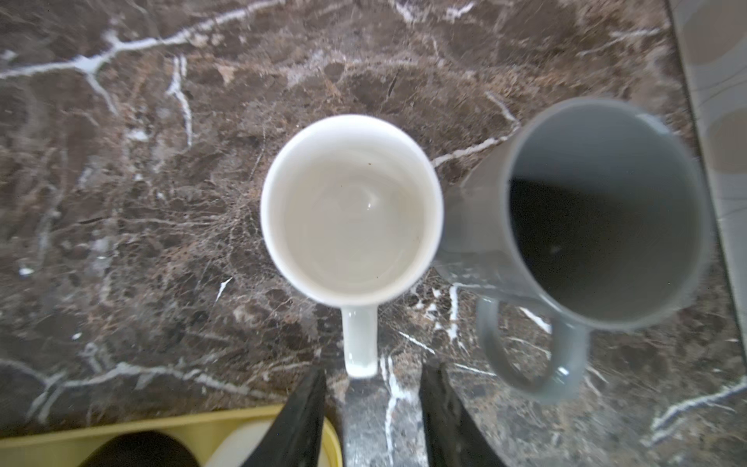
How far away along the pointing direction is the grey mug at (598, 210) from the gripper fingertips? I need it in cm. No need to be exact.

6 centimeters.

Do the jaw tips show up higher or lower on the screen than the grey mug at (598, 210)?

Lower.

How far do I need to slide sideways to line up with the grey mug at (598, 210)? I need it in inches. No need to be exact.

Right 5 inches.

